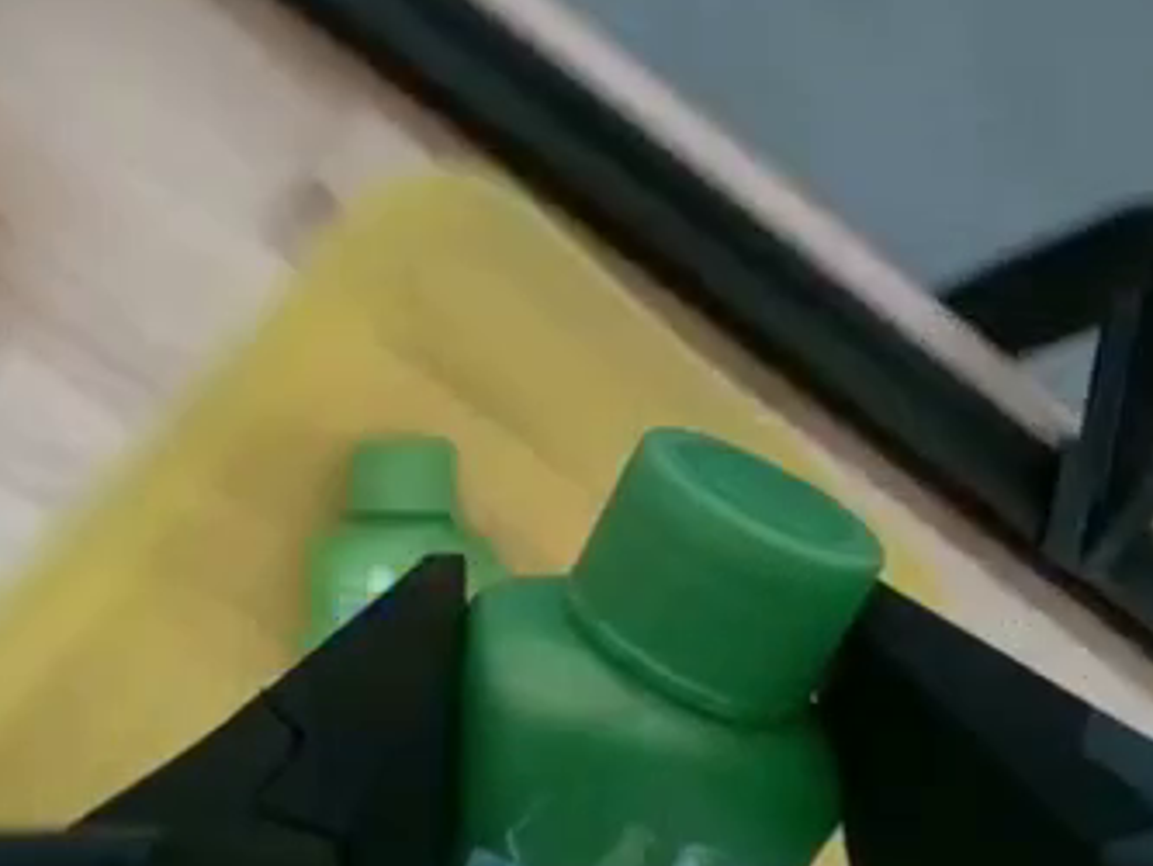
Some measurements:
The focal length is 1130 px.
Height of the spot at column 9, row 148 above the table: 0.0 inches
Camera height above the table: 9.1 inches
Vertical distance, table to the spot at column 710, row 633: 6.1 inches
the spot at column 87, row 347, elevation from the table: 0.0 inches
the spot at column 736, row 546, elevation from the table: 6.2 inches
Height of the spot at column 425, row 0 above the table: 0.7 inches
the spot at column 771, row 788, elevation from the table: 6.0 inches
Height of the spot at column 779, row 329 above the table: 0.7 inches
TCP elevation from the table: 5.0 inches
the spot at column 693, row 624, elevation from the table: 6.1 inches
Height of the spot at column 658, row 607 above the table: 6.0 inches
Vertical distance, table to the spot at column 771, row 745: 6.0 inches
